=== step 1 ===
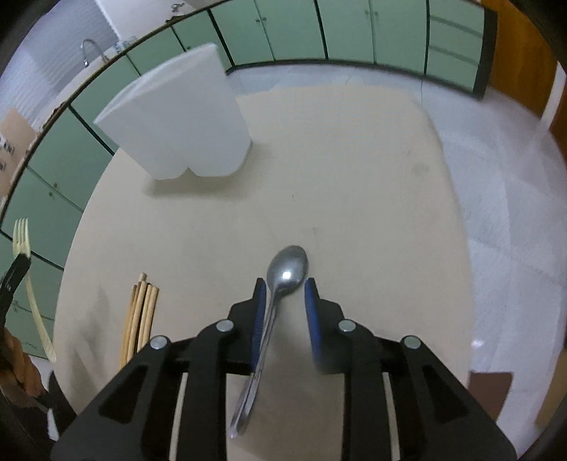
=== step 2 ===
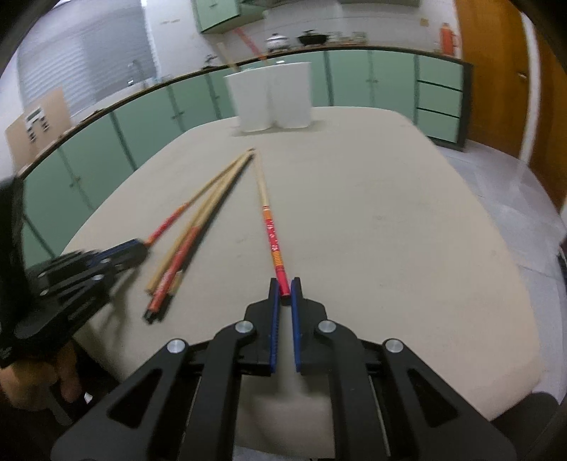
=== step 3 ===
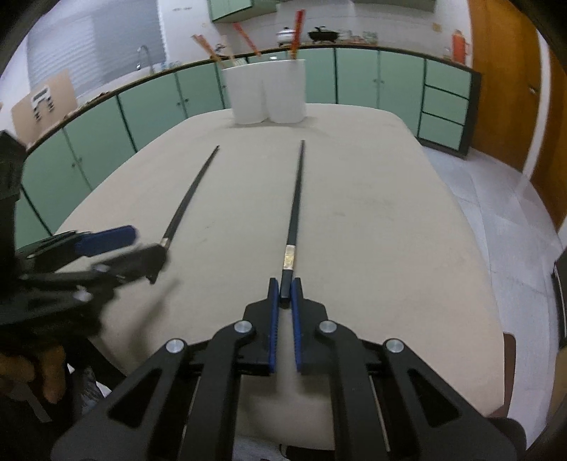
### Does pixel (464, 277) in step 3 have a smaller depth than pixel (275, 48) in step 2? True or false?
True

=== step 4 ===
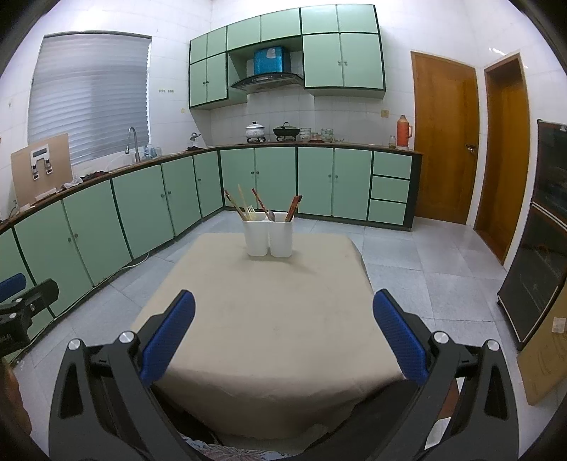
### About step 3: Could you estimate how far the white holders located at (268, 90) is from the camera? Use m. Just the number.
0.324

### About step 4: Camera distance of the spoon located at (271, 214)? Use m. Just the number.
0.652

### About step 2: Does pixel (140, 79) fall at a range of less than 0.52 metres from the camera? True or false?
False

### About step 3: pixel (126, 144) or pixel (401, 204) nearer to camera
pixel (401, 204)

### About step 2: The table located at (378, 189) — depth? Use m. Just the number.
0.191

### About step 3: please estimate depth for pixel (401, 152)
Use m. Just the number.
0.249

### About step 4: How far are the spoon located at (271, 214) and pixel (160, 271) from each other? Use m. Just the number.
1.216

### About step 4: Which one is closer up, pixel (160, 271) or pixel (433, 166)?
pixel (160, 271)

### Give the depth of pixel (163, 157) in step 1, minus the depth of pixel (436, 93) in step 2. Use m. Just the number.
-0.873

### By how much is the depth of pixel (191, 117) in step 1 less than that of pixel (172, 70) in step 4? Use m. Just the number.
1.674

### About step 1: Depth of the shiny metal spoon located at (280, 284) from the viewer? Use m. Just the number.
0.129

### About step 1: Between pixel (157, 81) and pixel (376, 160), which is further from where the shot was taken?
pixel (376, 160)

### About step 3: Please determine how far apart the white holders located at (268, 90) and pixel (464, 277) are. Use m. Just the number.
0.386

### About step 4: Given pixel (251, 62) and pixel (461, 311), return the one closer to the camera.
pixel (461, 311)

